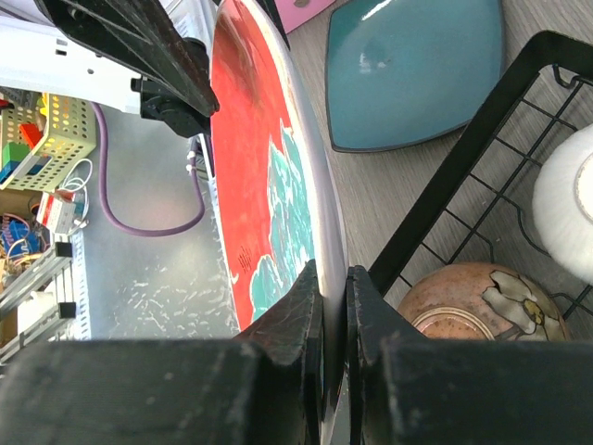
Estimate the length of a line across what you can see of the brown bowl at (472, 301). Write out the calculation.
True span ≈ 10.2 cm
Edges: (403, 299), (553, 302)
Span in the image = √((553 − 403)² + (302 − 299)²) = 150 px
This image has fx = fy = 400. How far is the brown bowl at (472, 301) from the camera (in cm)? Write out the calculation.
Depth = focal length × true span / span in the image = 400 × 10.2 / 150 = 27.2 cm
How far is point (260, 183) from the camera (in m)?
0.225
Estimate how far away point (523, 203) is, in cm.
32.7
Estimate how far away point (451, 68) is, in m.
0.365
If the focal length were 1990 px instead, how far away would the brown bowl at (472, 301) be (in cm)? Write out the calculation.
Depth = focal length × true span / span in the image = 1990 × 10.2 / 150 = 135.3 cm
